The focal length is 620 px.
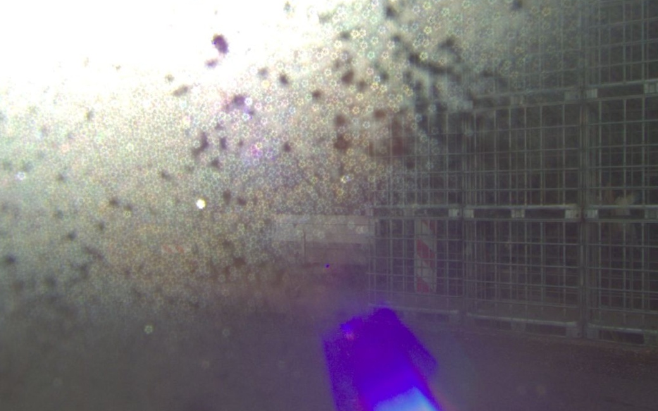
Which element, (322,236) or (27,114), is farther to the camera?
(27,114)

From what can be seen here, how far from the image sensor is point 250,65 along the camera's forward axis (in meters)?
16.6

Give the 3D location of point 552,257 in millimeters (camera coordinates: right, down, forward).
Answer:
(2569, 580, 7394)

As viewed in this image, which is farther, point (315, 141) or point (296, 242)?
point (315, 141)

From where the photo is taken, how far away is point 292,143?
2499 centimetres

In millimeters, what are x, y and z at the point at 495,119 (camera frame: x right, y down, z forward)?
(1984, -1000, 7617)

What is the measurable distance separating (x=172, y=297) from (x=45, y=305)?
5.74 feet

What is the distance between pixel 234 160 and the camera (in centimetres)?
1511

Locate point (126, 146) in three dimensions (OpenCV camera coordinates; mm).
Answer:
(-4148, -1165, 12424)

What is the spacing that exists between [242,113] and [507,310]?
16.5 meters

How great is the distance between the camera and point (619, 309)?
735 centimetres

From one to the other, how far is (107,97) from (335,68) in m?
8.85

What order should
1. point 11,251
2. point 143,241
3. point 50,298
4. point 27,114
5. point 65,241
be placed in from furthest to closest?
point 27,114, point 65,241, point 11,251, point 143,241, point 50,298

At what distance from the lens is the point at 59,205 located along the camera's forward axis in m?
12.4

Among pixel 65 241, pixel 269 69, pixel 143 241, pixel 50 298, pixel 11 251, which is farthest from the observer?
pixel 269 69

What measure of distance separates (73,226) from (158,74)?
267 inches

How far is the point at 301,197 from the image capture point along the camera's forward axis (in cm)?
1369

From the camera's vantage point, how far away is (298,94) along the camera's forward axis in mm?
19400

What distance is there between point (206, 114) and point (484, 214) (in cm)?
1574

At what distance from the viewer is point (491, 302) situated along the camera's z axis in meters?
7.69

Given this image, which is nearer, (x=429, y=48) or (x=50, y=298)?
(x=429, y=48)

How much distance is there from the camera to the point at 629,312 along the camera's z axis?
23.9 feet

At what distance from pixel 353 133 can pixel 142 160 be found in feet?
40.5
